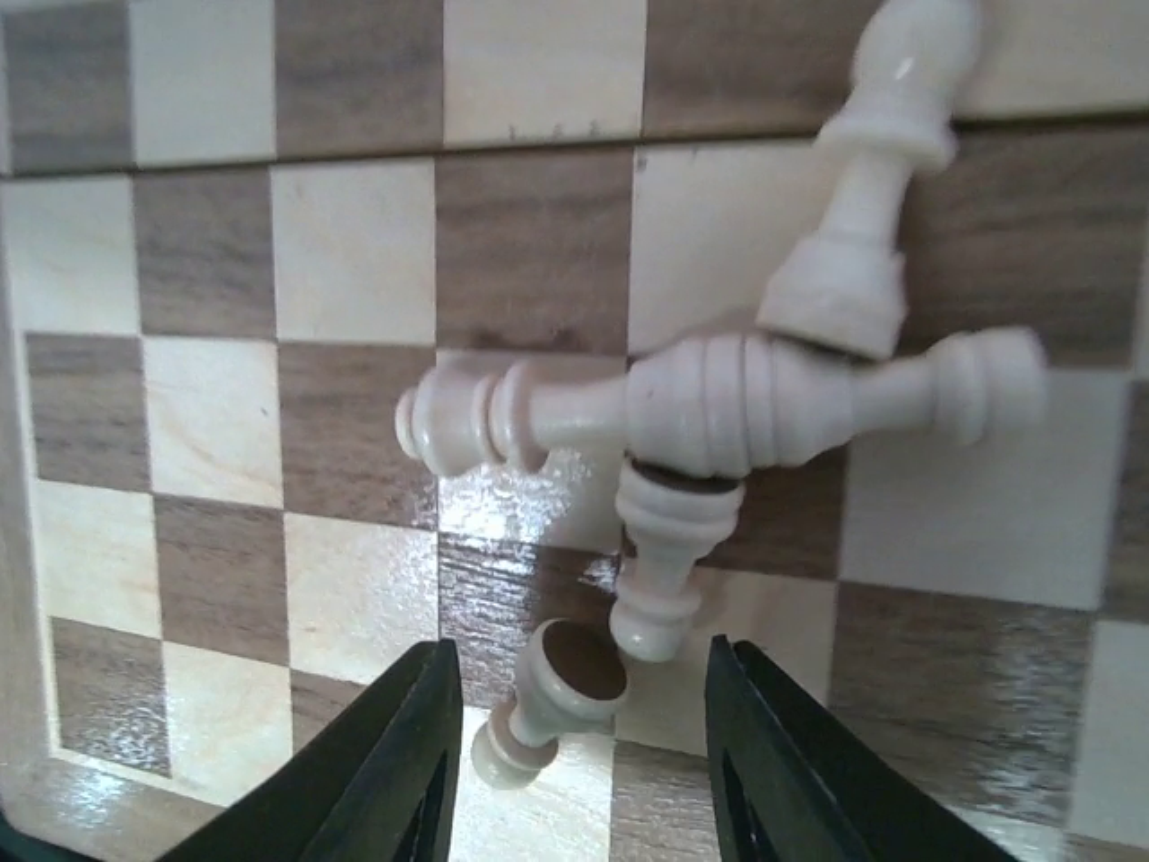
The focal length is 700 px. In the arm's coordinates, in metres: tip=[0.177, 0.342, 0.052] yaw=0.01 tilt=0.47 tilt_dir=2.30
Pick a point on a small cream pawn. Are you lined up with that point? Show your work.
Small cream pawn: at (548, 690)
Spot straight below the gripper: (584, 681)
Gap right in the image ≈ -0.005 m
Gap up in the image ≈ -0.001 m
Image right, in the arm's axes = (cos(yaw), sin(yaw)) = (cos(0.01), sin(0.01)) = (1.000, 0.010)
Image up, in the arm's axes = (-sin(yaw), cos(yaw)) = (-0.010, 1.000)
Move = gap right * image right + gap up * image up = -0.005 * (1.000, 0.010) + (-0.001) * (-0.010, 1.000) = (-0.005, -0.001) m
New position = tip + move = (0.177, 0.342) + (-0.005, -0.001) = (0.172, 0.341) m
Length of the move = sqrt((-0.005)^2 + (-0.001)^2) = 0.005 m
Lined up (within 0.02 m)? 0.005 < 0.02, so yes
